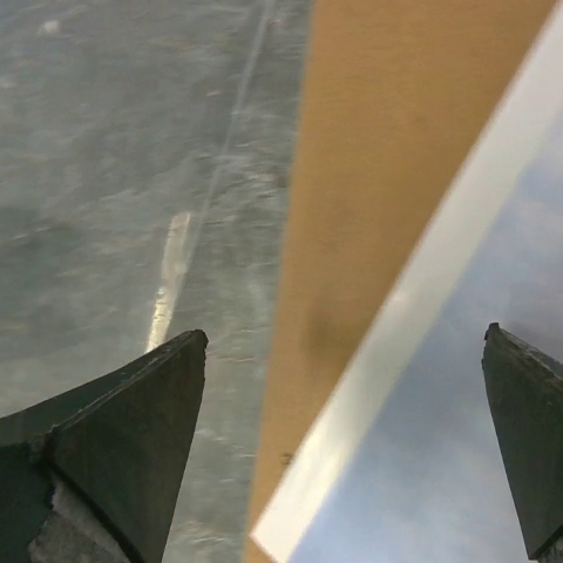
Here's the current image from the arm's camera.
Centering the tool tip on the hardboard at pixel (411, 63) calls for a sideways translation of two centimetres right.
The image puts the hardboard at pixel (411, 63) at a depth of seventeen centimetres.
